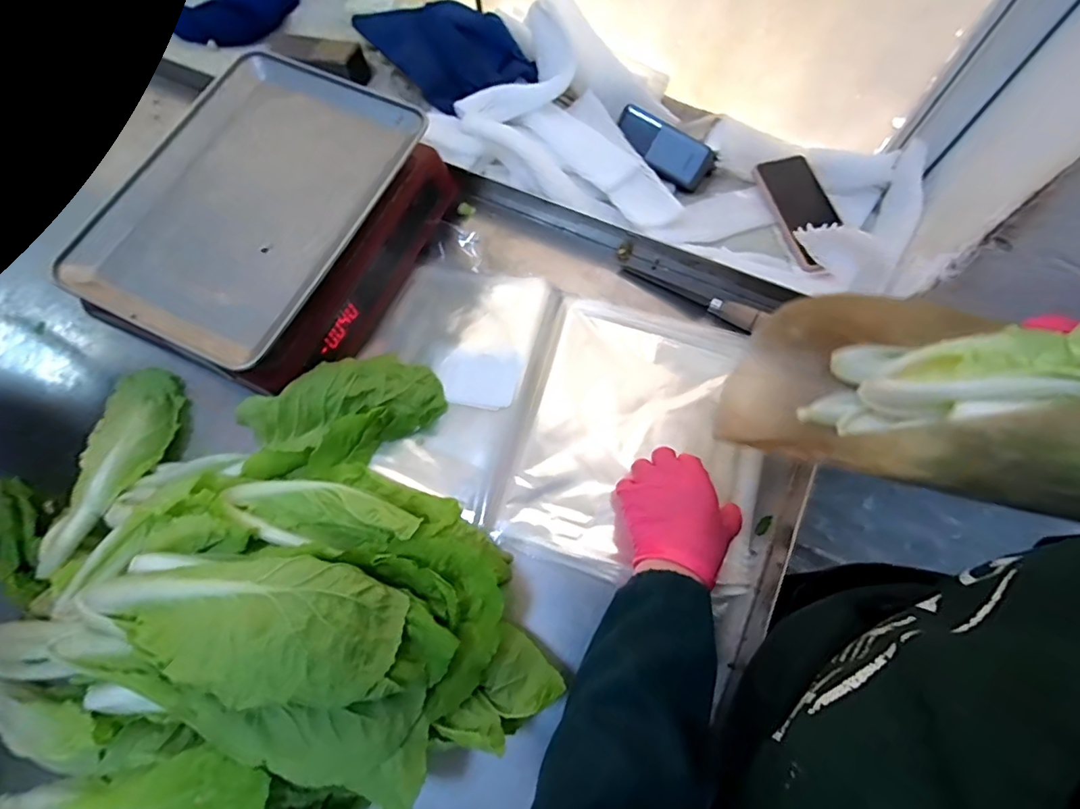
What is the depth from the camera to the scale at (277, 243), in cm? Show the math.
Opposite edges: (356, 83), (183, 356)
Actual span across the line of sight ≈ 34.8 cm
Apparent span = sqrt((356 - 183)^2 + (356 - 83)^2) = 323 px
Focal length ≈ 510 px
Distance = focal length * actual span / apparent span = 510 * 34.8 / 323 = 54.9 cm
